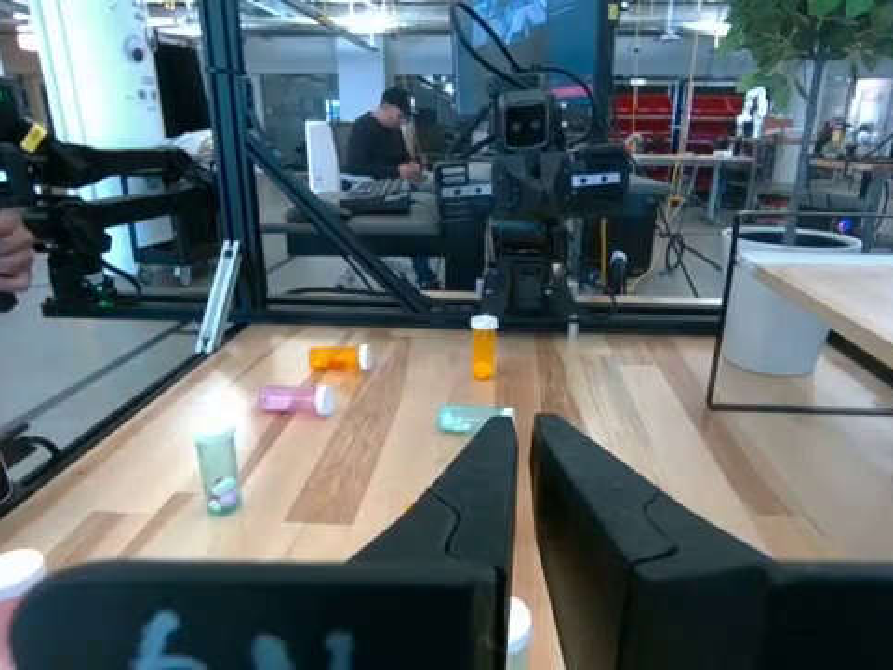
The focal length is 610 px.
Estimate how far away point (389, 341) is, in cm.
66.0
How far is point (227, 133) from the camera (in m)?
0.70
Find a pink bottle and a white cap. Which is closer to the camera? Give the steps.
Pink bottle: at (283, 399), depth ≈ 50.6 cm
White cap: at (6, 576), depth ≈ 27.8 cm
Comparison: 27.8 < 50.6
Closer: white cap
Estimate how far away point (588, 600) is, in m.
0.07
